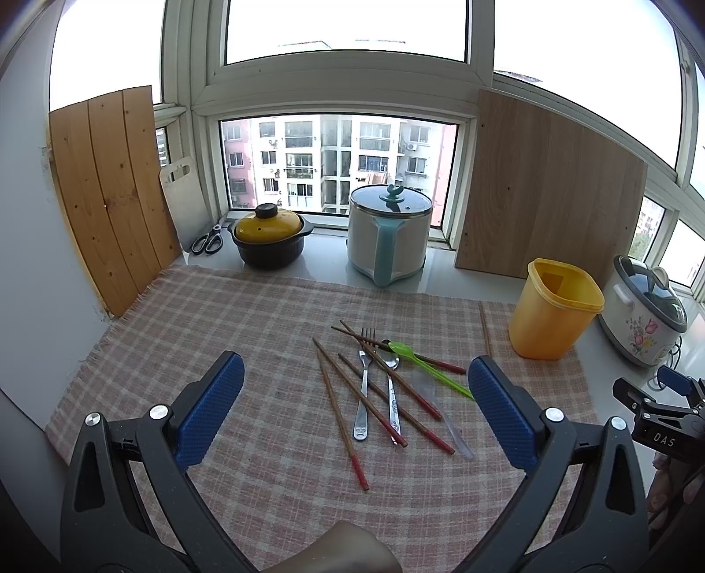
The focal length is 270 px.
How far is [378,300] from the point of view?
50.1cm

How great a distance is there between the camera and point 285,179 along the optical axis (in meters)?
0.695

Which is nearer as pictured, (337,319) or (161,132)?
(337,319)

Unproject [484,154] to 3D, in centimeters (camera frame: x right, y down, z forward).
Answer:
(27.1, -25.7, 47.3)

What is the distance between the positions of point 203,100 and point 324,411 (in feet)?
2.435

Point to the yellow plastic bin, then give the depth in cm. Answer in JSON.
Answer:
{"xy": [553, 311], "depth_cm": 31.1}

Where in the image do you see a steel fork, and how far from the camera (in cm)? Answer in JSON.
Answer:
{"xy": [365, 384], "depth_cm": 35.2}

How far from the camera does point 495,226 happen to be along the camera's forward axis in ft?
1.764

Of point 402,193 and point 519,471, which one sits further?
point 402,193

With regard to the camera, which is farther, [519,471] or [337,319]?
[337,319]

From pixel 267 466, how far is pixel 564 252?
2.417 feet

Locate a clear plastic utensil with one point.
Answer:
(456, 436)

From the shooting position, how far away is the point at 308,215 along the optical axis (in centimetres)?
73.6

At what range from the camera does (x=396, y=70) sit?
0.437m

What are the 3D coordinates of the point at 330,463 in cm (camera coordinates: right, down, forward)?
(-2.8, 21.7, 26.4)

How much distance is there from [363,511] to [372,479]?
0.140 ft

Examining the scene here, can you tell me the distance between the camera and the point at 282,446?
27.7 cm

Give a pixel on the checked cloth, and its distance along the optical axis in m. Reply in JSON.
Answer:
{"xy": [185, 318], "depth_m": 0.435}

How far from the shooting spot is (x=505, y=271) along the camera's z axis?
0.581 meters

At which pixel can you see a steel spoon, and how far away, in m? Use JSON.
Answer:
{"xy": [392, 388], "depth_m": 0.347}

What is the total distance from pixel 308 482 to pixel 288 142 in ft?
2.335

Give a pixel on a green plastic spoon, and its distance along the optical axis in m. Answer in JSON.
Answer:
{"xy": [423, 364], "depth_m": 0.375}

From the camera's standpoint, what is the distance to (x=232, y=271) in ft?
1.813
